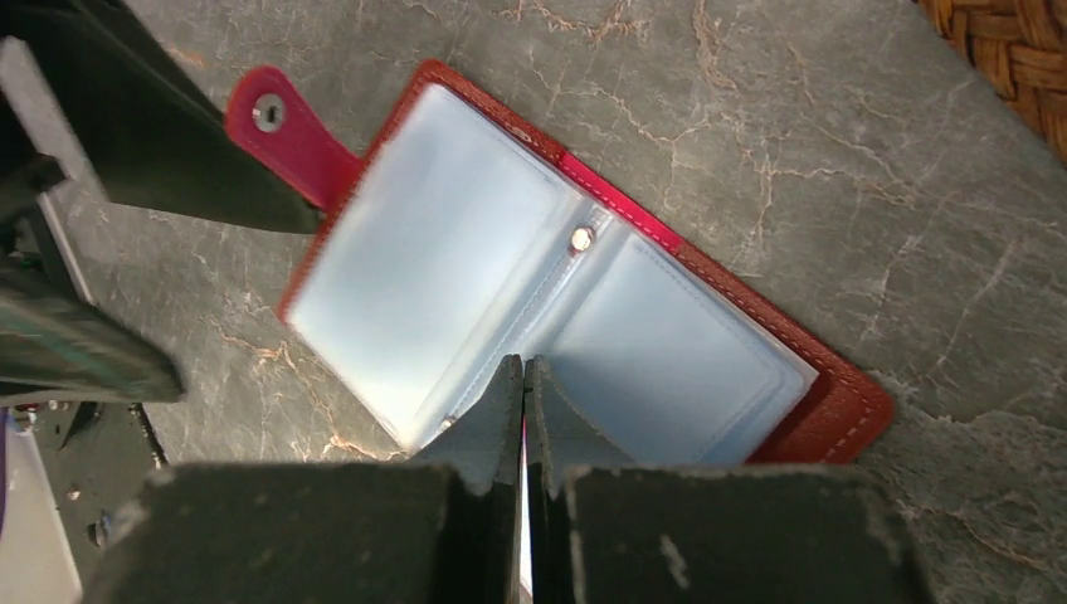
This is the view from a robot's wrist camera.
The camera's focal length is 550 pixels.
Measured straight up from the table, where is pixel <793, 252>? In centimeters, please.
0.0cm.

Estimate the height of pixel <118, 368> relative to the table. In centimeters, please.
8.5cm.

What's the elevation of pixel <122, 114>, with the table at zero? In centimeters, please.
6.7cm.

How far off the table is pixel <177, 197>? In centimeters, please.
5.0cm.

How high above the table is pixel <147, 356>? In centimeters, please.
8.1cm.

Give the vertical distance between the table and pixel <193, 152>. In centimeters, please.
5.4cm.

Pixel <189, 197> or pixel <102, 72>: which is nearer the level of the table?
Pixel <189, 197>.

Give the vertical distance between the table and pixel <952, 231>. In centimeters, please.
0.0cm.

